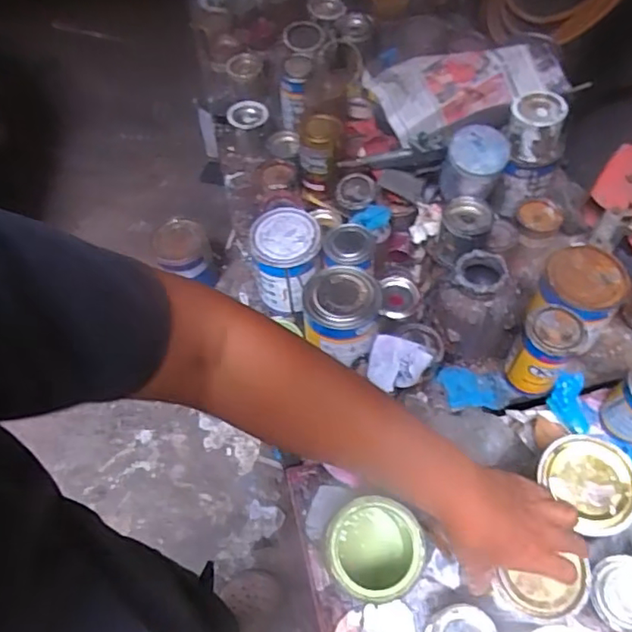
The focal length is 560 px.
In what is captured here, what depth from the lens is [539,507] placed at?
0.50 metres

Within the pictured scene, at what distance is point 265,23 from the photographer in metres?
1.16

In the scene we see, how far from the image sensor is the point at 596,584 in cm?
58.2

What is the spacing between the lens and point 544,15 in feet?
3.98

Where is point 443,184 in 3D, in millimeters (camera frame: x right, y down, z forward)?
(190, -196, 835)

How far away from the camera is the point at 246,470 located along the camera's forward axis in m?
1.49

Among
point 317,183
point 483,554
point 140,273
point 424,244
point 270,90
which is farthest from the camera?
point 270,90

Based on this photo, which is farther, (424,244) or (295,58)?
(295,58)

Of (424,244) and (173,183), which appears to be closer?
(424,244)

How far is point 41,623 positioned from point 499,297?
57.5cm

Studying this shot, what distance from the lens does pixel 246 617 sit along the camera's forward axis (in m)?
1.25

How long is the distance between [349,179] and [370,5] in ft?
1.36

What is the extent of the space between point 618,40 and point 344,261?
98.0cm

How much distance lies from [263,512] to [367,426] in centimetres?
107.7

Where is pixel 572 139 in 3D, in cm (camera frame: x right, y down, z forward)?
(72.9, -50.3, 159.4)

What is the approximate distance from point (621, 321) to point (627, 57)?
2.677 ft

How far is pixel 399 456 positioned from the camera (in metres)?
0.44

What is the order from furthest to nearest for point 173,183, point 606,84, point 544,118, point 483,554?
1. point 173,183
2. point 606,84
3. point 544,118
4. point 483,554

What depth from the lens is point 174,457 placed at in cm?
149.9

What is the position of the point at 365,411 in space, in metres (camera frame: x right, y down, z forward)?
(0.037, 0.071, 0.421)

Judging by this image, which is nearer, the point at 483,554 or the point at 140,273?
the point at 140,273

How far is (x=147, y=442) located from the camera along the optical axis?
1511 mm

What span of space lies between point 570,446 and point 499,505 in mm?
212
